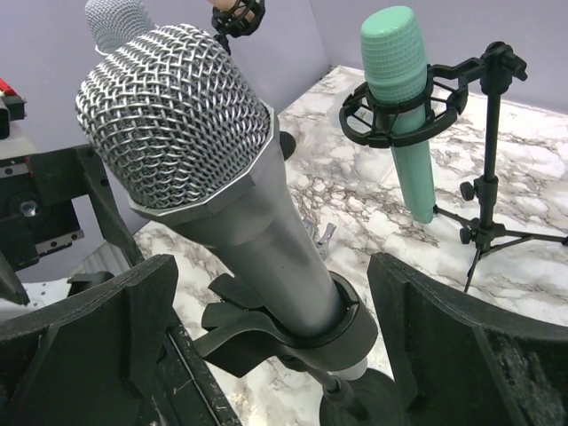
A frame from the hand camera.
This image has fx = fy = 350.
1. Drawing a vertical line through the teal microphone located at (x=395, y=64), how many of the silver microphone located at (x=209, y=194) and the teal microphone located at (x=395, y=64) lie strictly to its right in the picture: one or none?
None.
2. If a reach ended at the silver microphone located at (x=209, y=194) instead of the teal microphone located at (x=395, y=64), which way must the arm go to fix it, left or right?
Right.
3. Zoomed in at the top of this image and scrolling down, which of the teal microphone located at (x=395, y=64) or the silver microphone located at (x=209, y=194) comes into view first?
The teal microphone.
